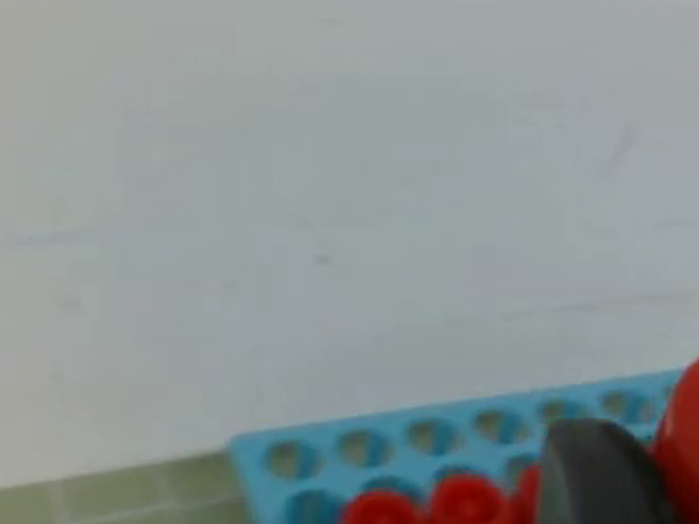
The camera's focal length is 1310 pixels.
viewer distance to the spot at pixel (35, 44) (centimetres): 51.9
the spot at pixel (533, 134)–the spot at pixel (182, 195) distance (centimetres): 16.4
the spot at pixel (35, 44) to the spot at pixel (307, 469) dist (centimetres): 22.5
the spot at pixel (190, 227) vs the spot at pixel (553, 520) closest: spot at pixel (553, 520)
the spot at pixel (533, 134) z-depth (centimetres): 60.4
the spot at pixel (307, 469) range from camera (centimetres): 60.0
